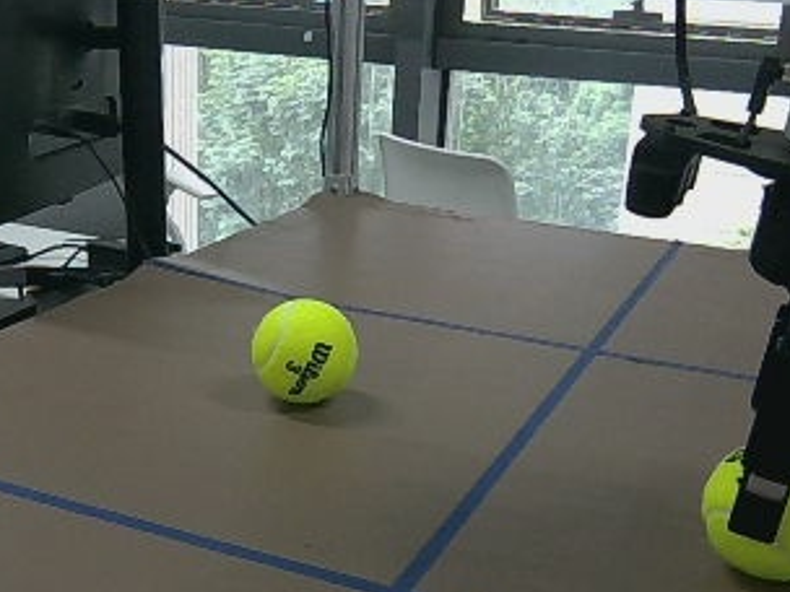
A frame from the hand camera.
(1) At what distance from the camera does the ball at (302,341) appear? A rough figure will do. Reply in plain English.
Solution: Along the camera's viewing axis, the ball at (302,341) is 76 cm out.
(2) How much jaw opening does the ball at (302,341) require? A rough figure will do. Reply in plain English.
Solution: The width of the ball at (302,341) is 7 cm.
